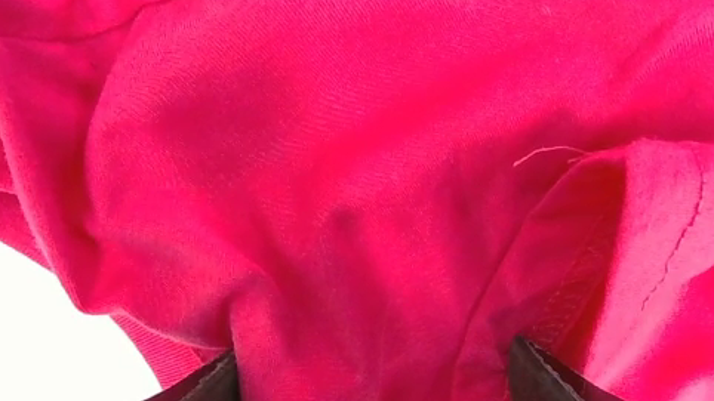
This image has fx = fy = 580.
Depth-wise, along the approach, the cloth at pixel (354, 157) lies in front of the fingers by 0.019 m.
